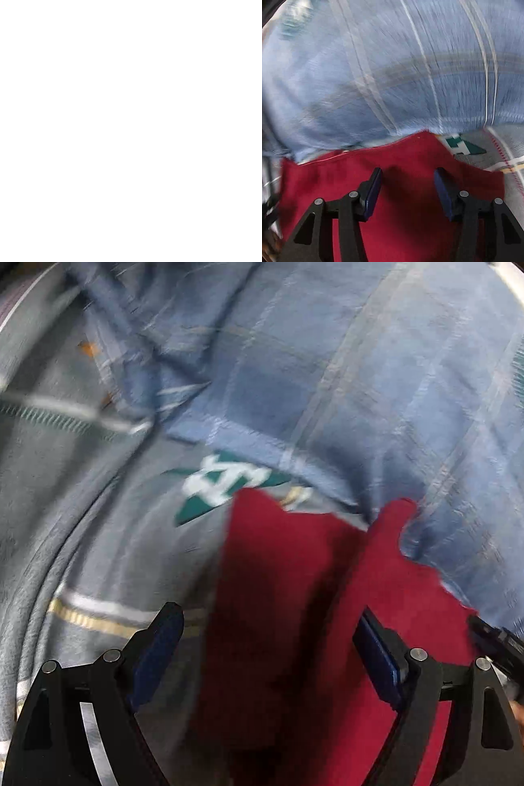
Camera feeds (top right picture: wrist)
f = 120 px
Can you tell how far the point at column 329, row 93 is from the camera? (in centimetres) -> 16.8 cm.
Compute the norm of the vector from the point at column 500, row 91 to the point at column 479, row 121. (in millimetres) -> 54 mm.
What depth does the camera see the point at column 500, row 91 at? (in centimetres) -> 10.8 cm.
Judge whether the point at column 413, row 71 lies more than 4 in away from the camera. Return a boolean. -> True
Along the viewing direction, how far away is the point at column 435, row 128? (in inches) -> 7.0 in.
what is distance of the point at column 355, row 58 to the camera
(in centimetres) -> 13.3 cm.
